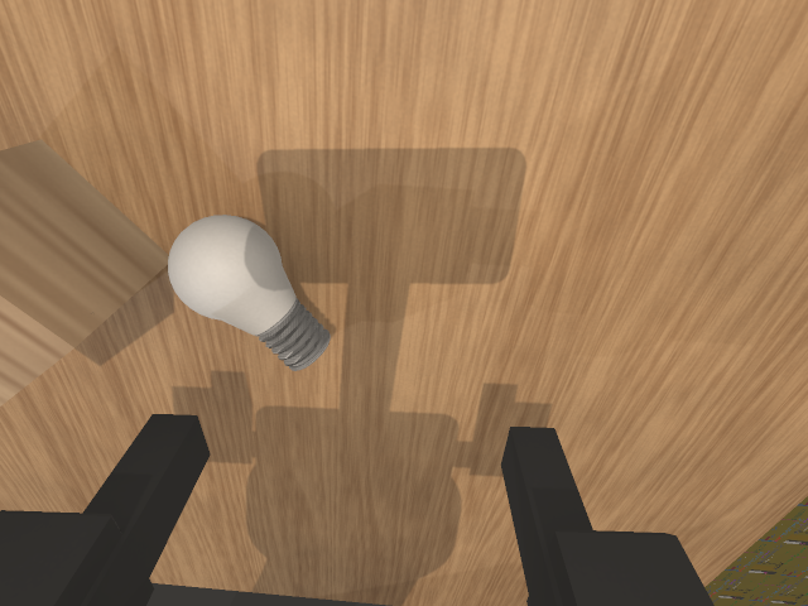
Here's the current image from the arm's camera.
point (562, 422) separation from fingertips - 7.4 cm
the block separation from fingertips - 7.2 cm
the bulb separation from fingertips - 4.4 cm
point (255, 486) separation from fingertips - 8.9 cm
